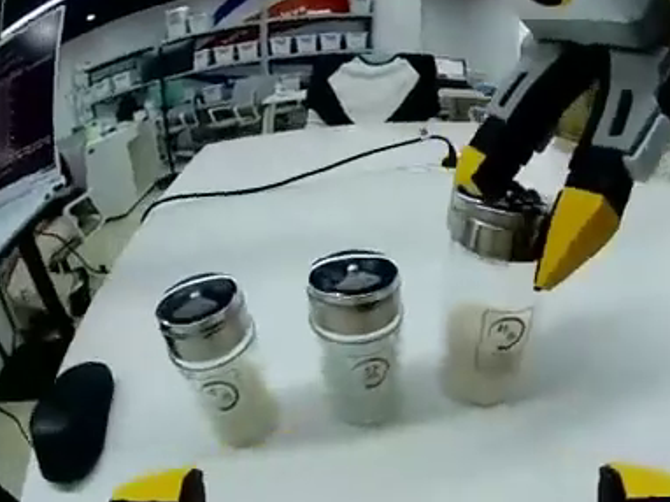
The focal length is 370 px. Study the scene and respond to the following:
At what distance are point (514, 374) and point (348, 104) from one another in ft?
4.073

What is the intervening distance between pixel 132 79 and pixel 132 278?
534.4cm

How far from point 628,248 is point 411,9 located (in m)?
5.260

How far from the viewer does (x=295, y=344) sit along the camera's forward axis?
0.263 m

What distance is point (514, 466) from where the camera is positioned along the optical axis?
0.155 m

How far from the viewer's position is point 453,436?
18.0cm

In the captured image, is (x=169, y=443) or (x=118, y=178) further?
(x=118, y=178)

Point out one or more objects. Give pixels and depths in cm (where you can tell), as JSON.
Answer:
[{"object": "black mouse", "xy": [71, 415]}, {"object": "seasoning bottle", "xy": [493, 309], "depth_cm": 16.7}]

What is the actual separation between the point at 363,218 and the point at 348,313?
1.010ft

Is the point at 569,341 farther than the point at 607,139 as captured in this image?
Yes

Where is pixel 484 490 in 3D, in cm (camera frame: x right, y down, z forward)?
(7.2, 12.0, 14.6)

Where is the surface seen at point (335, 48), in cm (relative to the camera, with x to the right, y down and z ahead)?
(-11.0, -276.4, 450.7)

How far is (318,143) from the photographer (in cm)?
92.1

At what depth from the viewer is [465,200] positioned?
0.521 ft

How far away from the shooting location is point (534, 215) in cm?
14.3

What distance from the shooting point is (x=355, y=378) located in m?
0.178

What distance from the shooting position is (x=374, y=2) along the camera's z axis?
13.955 feet
